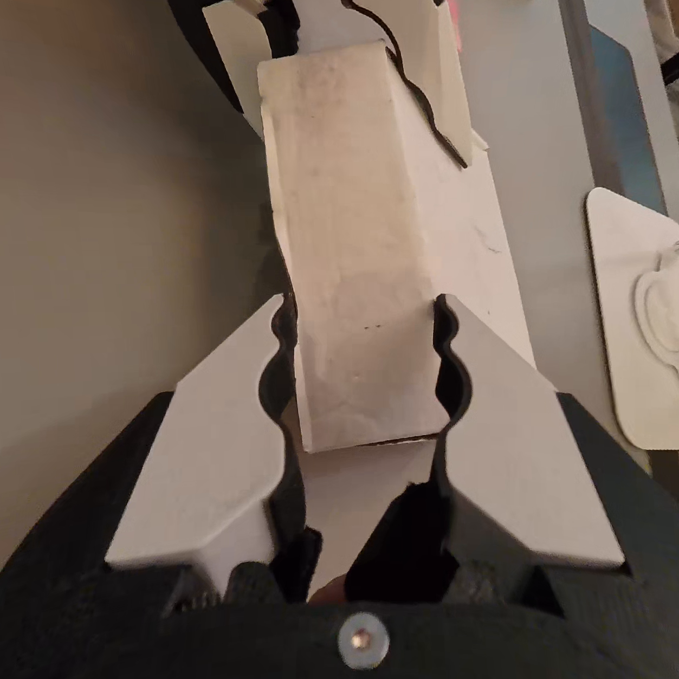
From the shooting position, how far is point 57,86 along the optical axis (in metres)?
0.200

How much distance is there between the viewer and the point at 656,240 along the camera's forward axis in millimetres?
398

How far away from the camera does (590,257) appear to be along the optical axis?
0.350m

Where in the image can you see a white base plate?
(653,325)

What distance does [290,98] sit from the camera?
0.168 metres

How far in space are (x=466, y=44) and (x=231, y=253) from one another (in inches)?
10.74

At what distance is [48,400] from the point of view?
17.4 cm

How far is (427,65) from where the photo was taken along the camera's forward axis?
170 millimetres

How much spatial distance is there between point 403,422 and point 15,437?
0.141 m

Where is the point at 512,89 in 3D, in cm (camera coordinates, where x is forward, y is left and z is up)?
(35.3, -14.6, 20.8)

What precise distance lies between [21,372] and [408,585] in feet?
0.626

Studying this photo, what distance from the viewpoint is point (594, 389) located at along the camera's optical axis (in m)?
0.315

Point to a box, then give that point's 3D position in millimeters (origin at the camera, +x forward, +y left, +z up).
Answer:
[349, 269], at (150, -4, 24)

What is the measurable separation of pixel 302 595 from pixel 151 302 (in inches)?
5.72

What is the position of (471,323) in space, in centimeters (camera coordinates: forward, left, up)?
(11.3, -3.6, 0.4)

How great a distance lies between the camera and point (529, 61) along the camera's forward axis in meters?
0.375
